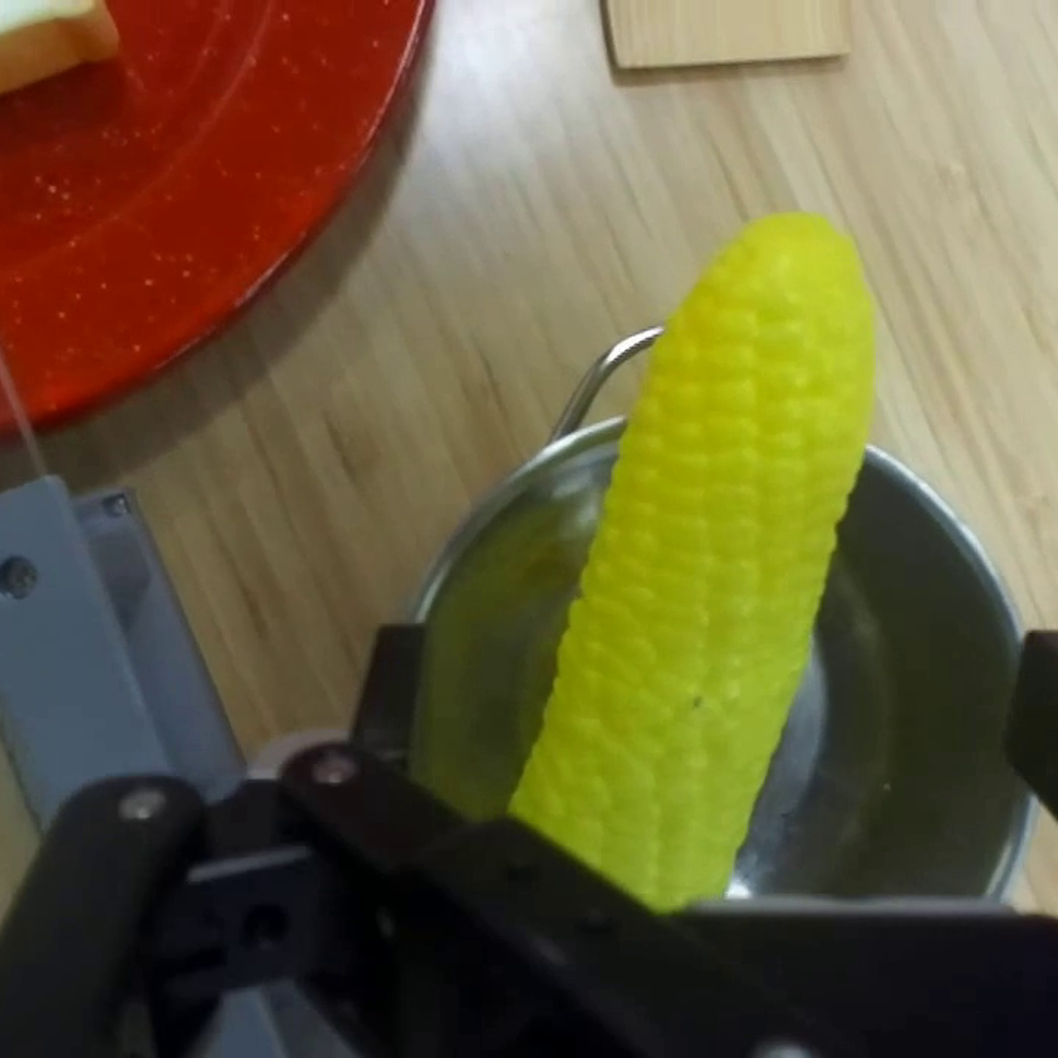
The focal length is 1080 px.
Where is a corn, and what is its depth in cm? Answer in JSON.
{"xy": [682, 651], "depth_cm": 16.6}
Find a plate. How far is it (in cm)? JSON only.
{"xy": [140, 178], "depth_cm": 22.9}
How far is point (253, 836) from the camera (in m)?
0.112
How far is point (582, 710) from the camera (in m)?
0.177
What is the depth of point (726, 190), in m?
0.248
